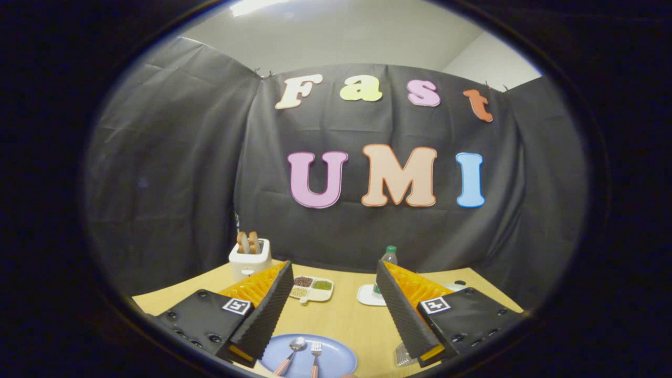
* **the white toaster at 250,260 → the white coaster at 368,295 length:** 0.410 metres
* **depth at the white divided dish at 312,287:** 0.514 metres
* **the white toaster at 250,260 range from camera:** 0.421 metres
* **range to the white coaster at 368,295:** 0.493 metres
